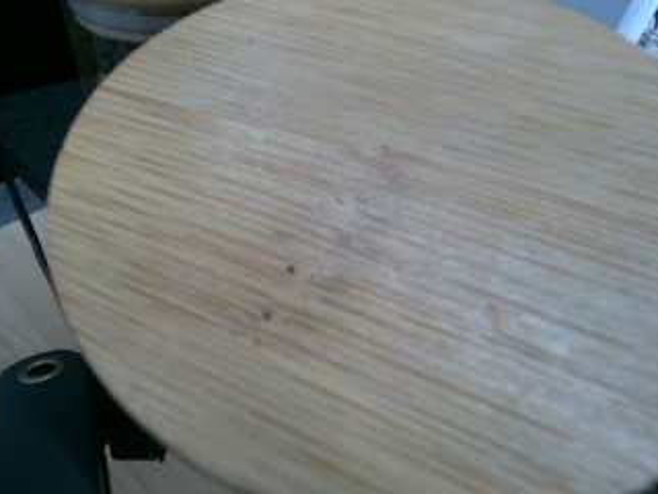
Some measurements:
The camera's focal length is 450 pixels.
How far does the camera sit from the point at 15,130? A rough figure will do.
0.23 meters
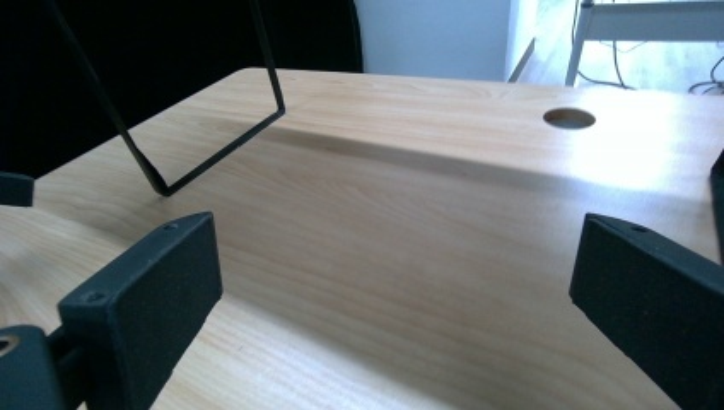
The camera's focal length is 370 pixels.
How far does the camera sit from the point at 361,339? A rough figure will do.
0.18 meters
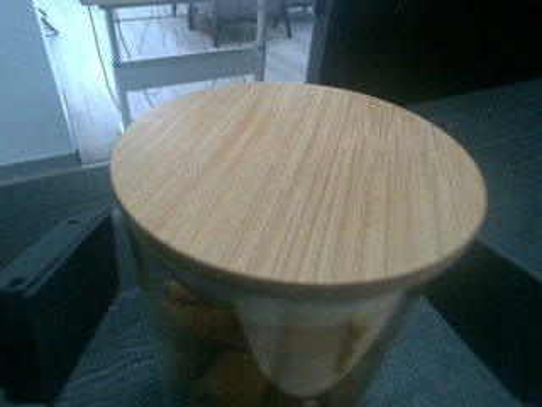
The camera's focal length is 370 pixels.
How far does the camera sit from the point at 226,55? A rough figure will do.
1.72 meters
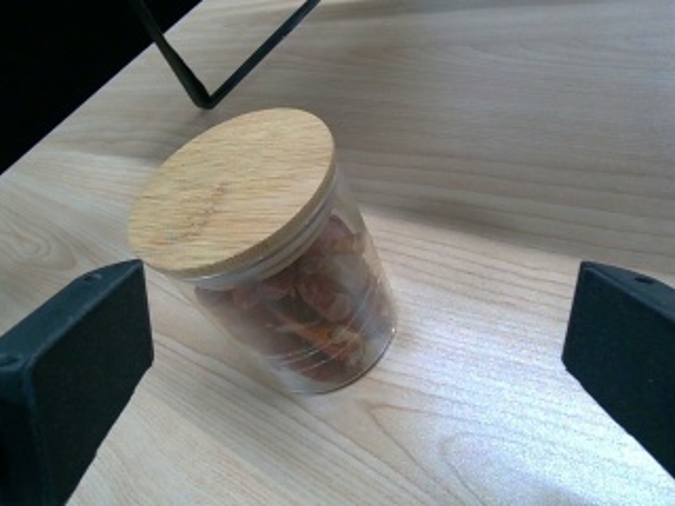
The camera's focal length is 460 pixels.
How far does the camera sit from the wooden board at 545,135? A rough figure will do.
0.18 meters
